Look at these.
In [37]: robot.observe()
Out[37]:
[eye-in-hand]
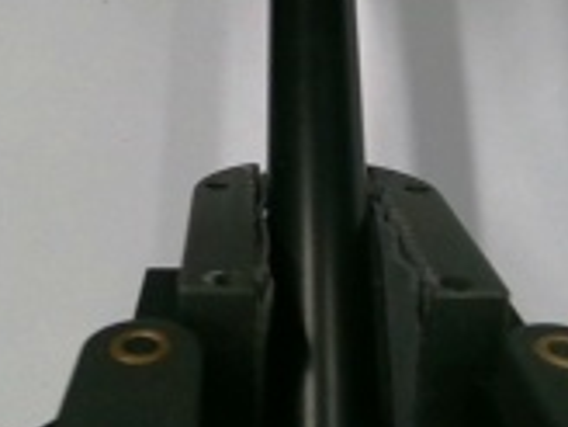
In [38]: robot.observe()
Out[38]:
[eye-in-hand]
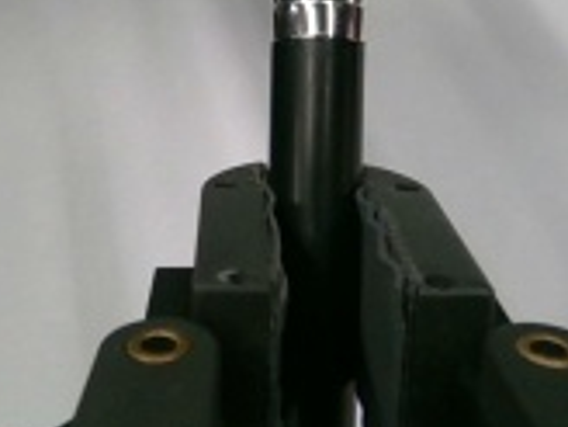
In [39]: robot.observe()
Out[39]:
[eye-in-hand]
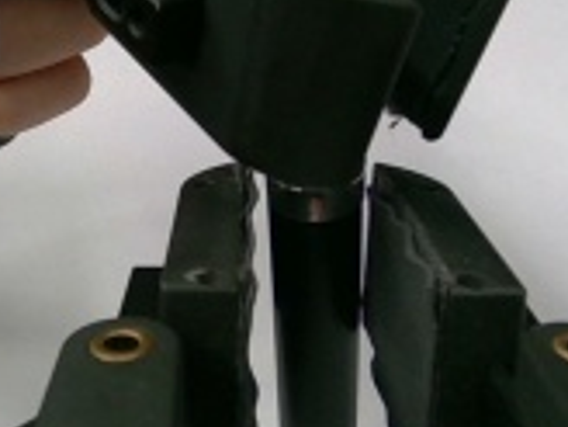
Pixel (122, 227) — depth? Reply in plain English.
The estimated depth of pixel (122, 227) from the camera is 0.316 meters.

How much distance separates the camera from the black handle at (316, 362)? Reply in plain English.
From the viewpoint of this photo, the black handle at (316, 362) is 0.094 meters away.

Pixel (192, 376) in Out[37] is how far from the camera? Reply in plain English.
Pixel (192, 376) in Out[37] has a depth from the camera of 0.064 meters.

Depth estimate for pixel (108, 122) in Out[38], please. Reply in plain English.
Seen from the camera, pixel (108, 122) in Out[38] lies at a depth of 0.258 meters.

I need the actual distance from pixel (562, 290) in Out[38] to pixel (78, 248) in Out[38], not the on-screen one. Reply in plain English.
The distance from pixel (562, 290) in Out[38] to pixel (78, 248) in Out[38] is 0.141 meters.

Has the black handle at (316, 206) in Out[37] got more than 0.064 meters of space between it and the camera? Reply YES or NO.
YES

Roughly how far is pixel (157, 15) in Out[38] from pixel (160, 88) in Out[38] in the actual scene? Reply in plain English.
A straight line from pixel (157, 15) in Out[38] to pixel (160, 88) in Out[38] would be 0.039 meters long.

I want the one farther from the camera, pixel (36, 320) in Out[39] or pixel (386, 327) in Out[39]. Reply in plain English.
Between pixel (36, 320) in Out[39] and pixel (386, 327) in Out[39], the more distant from the lens is pixel (36, 320) in Out[39].

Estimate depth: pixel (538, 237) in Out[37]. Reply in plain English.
The picture puts pixel (538, 237) in Out[37] at a depth of 0.159 meters.

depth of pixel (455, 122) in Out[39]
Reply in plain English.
The distance between the camera and pixel (455, 122) in Out[39] comes out to 0.326 meters.

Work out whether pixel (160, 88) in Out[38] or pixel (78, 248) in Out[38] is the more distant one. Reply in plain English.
Checking pixel (160, 88) in Out[38] against pixel (78, 248) in Out[38], the farther from the camera turns out to be pixel (160, 88) in Out[38].

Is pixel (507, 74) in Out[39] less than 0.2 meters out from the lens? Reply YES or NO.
NO

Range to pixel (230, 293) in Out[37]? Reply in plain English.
Measured from the camera, pixel (230, 293) in Out[37] is 0.071 meters away.

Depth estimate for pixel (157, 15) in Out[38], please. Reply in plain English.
Pixel (157, 15) in Out[38] is at a depth of 0.287 meters.

